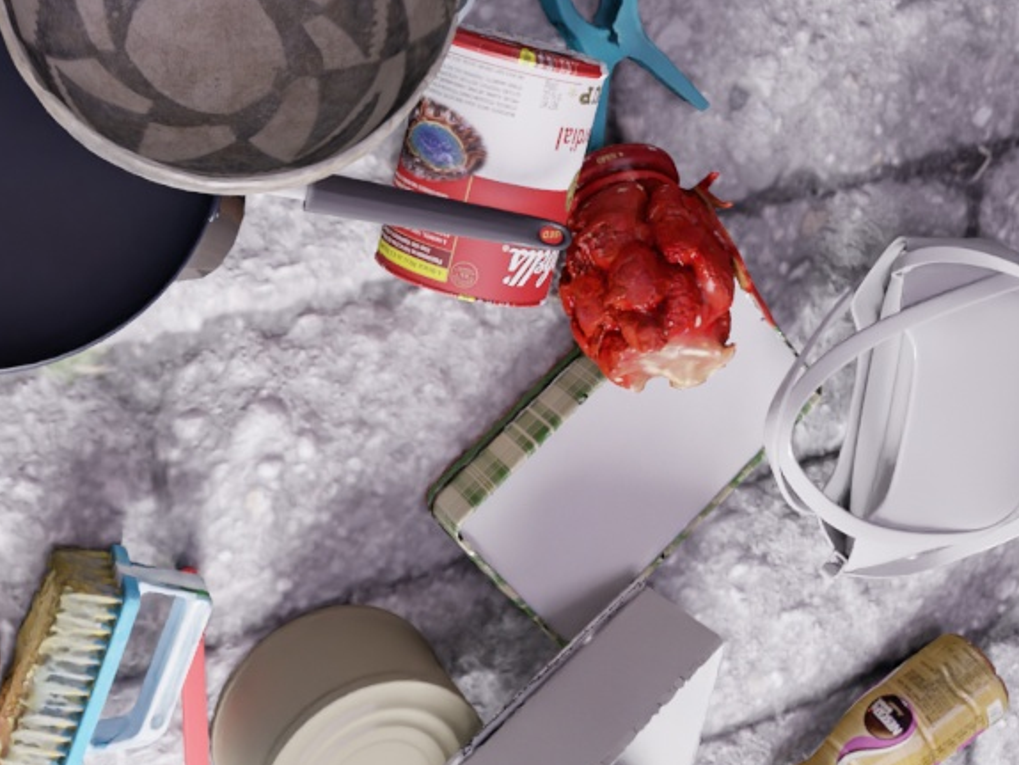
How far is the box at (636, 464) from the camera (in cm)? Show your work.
Endpoints: (481, 572), (758, 304)
Real size ≈ 20.6 cm
Size in pixels = √((758 − 481)² + (572 − 304)²) = 385 px
Focal length ≈ 1630 px
Depth = focal length × real size / size in pixels = 1630 × 20.6 / 385 = 87.2 cm
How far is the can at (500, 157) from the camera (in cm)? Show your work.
Endpoints: (518, 40), (451, 295)
Real size ≈ 12.5 cm
Size in pixels = √((518 − 451)² + (295 − 40)²) = 264 px
Depth = focal length × real size / size in pixels = 1630 × 12.5 / 264 = 77.2 cm
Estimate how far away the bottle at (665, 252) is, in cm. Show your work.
Endpoints: (637, 143), (637, 391)
Real size ≈ 12.2 cm
Size in pixels = 391 − 143 = 248 px
Depth = focal length × real size / size in pixels = 1630 × 12.2 / 248 = 80.2 cm
